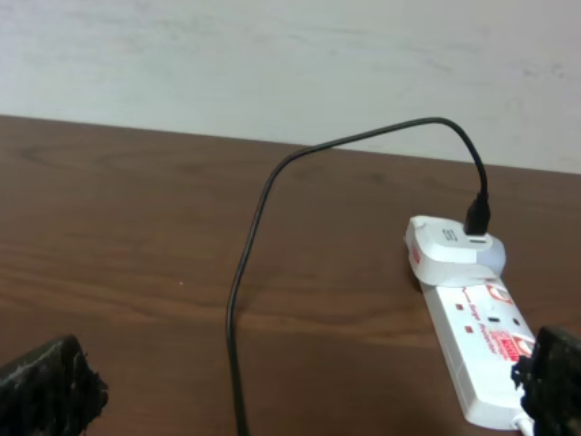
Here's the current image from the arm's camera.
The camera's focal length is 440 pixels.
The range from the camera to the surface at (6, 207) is 0.426 m.
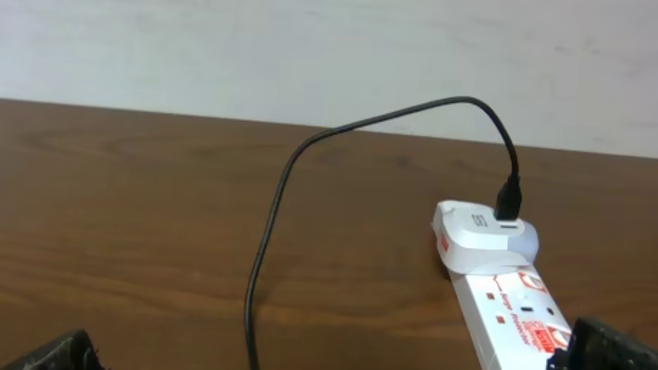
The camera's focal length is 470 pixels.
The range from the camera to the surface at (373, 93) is 0.598 m.
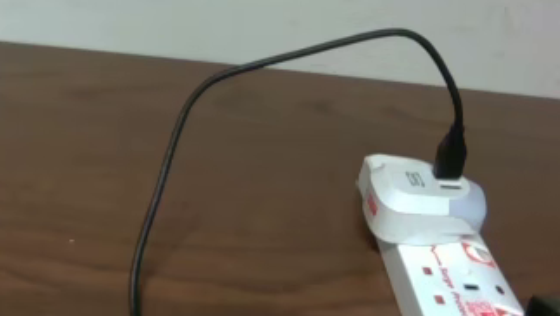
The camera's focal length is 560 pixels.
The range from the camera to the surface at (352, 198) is 0.429 m.
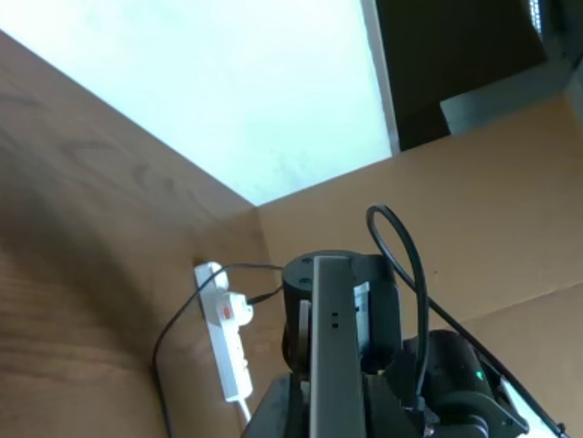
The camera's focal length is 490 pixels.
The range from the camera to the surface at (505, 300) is 0.964 m.
